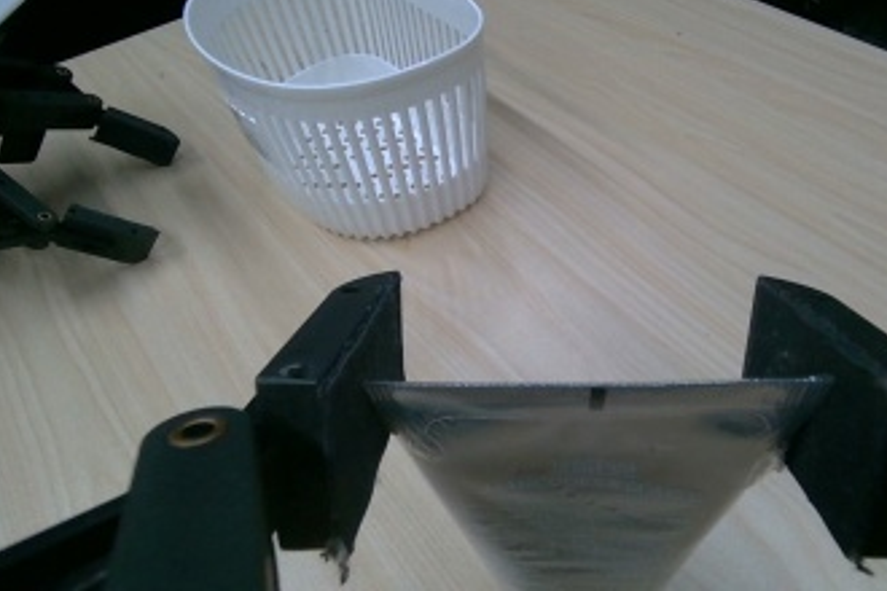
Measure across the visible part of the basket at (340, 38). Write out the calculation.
Physical span ~ 11.8 cm
Edges: (224, 92), (485, 92)
Span in the image = 485 - 224 = 261 px
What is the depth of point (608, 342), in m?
0.274
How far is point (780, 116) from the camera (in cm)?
37.7
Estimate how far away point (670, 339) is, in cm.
27.4
